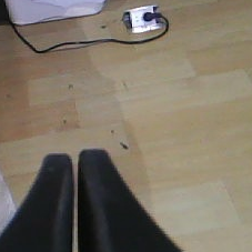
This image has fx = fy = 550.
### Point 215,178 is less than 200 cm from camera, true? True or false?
true

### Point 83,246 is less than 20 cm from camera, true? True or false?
true

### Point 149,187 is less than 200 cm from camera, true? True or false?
true

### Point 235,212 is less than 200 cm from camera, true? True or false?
true

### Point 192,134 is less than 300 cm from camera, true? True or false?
true

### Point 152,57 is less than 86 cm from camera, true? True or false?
false

